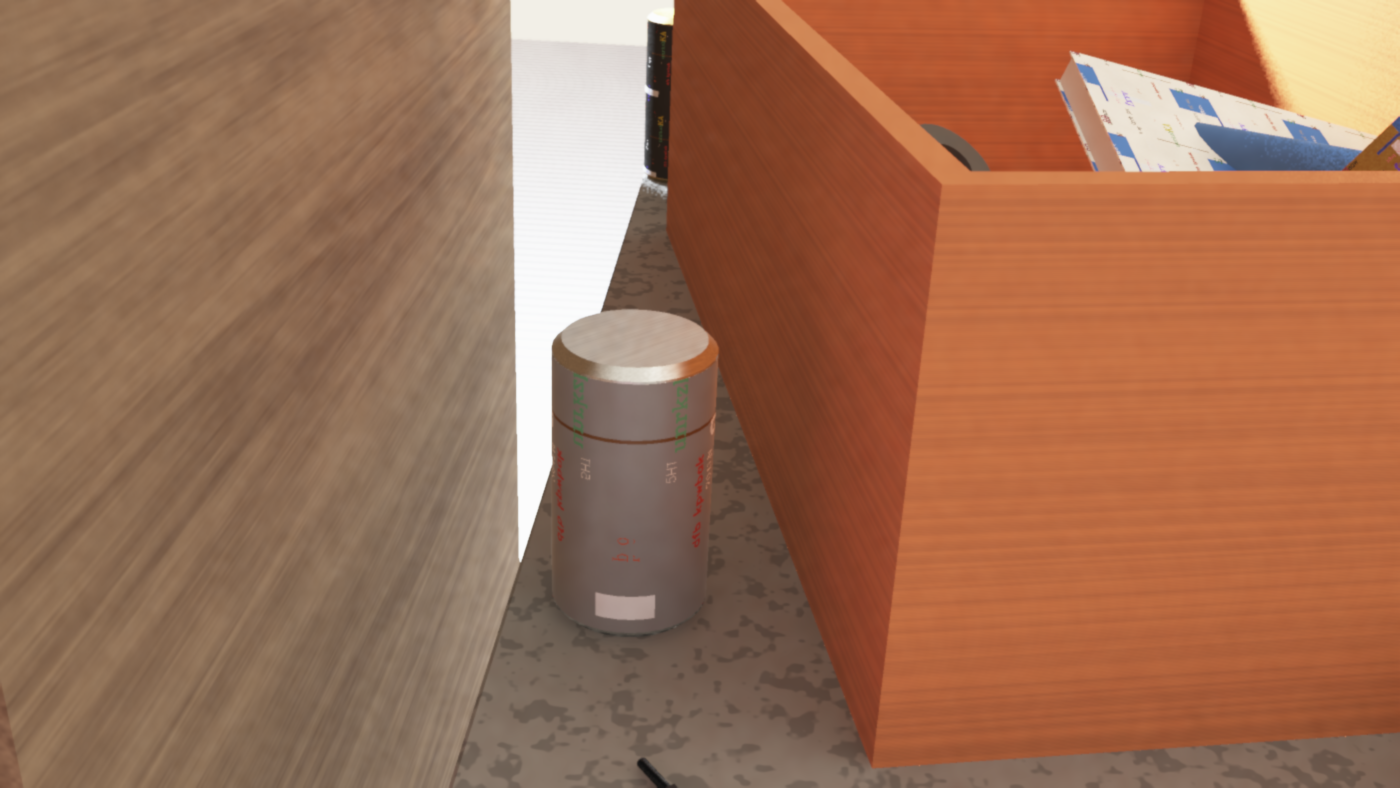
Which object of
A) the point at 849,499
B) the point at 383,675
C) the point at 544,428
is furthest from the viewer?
the point at 544,428

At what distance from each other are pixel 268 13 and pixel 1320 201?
1.473 ft

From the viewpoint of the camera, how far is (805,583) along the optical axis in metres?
0.61

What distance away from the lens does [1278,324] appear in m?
0.45

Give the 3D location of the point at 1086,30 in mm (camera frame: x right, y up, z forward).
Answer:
(280, 263, 1009)

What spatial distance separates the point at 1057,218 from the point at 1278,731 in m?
0.24

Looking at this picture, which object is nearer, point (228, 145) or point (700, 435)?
point (700, 435)

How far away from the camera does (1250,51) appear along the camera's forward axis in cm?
95.4

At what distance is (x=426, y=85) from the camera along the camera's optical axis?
93.4cm

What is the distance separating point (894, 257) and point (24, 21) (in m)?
0.28

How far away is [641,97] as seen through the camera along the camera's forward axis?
14.941 ft

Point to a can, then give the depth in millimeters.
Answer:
(631,469), 536 millimeters

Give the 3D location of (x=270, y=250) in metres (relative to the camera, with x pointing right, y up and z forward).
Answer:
(-0.201, 0.067, 0.652)

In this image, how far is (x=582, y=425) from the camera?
53.5 cm

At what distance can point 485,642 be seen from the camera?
129.2cm

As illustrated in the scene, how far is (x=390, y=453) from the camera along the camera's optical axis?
2.948 ft

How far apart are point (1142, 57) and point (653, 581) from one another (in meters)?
0.66

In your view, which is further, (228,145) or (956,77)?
(956,77)
